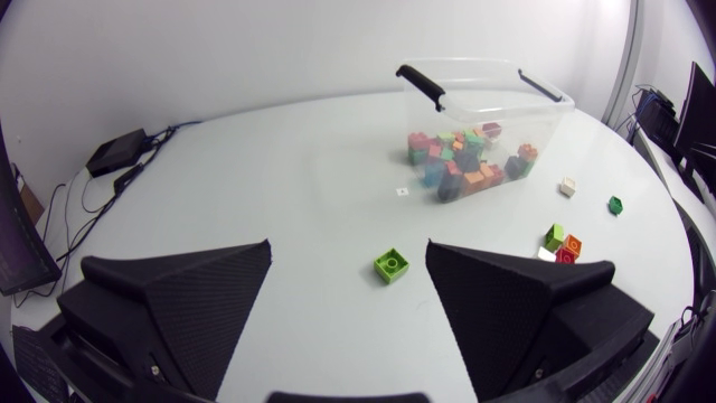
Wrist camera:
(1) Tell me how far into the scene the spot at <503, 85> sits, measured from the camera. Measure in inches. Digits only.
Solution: 16.9
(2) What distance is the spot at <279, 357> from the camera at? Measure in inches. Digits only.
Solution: 9.2
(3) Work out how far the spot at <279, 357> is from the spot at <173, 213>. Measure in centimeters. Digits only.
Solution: 33.4
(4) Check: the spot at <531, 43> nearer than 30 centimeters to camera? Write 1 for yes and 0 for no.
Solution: 0
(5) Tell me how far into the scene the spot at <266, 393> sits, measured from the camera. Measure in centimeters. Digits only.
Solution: 19.9
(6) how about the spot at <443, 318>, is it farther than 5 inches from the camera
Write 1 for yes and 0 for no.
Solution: 1
